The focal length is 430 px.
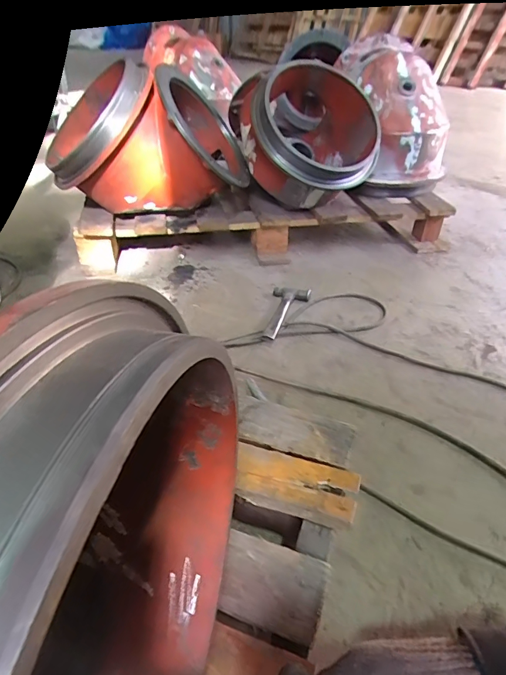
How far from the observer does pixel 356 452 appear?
2.240 ft

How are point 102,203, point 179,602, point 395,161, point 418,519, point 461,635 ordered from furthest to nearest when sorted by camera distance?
point 395,161
point 102,203
point 418,519
point 179,602
point 461,635

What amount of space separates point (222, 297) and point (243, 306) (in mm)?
64

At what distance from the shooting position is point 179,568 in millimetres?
370

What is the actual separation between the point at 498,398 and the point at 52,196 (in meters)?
1.445

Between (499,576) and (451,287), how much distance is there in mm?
702

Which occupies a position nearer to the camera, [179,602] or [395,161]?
[179,602]

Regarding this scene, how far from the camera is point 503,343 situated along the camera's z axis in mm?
897

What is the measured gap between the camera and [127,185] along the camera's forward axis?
1.028m

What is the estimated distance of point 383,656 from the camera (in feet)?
0.903

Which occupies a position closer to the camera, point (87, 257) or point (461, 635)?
point (461, 635)

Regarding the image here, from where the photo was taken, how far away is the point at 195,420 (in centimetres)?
34.8

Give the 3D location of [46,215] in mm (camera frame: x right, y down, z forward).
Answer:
(-680, -401, 1402)

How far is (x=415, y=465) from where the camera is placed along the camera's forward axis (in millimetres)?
668

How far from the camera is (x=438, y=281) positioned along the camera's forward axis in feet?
3.542

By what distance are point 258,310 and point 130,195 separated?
0.430m

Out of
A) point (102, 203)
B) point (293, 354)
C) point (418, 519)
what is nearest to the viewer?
point (418, 519)

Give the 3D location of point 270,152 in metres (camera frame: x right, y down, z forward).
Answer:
(0.045, -0.460, 1.062)

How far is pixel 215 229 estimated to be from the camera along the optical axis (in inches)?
45.13

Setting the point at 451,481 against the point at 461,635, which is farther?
the point at 451,481

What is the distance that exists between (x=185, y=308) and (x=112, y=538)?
68.8 cm

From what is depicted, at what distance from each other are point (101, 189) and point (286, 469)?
844mm

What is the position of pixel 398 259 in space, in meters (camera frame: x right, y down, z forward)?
(0.405, -0.216, 1.182)
